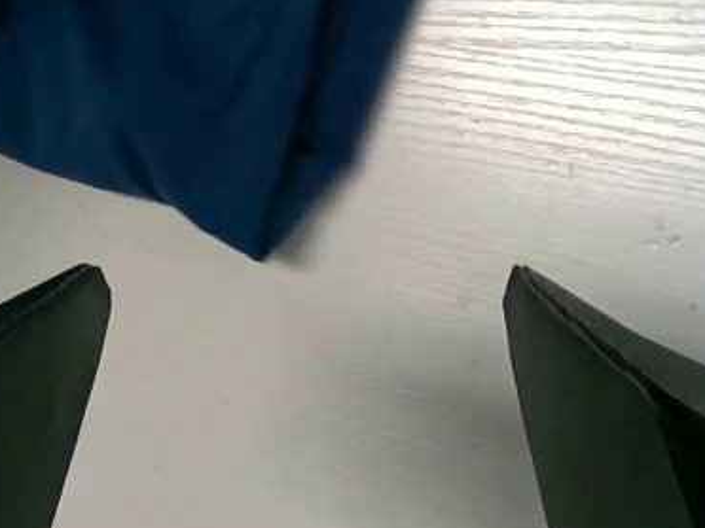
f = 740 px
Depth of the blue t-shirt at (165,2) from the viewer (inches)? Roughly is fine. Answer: 12 in
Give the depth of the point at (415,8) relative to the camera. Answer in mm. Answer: 273 mm
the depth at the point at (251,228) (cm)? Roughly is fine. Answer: 29 cm
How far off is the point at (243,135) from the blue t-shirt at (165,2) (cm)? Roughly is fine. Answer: 7 cm
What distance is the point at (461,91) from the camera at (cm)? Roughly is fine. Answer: 27 cm
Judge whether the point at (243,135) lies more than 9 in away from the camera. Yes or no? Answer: yes
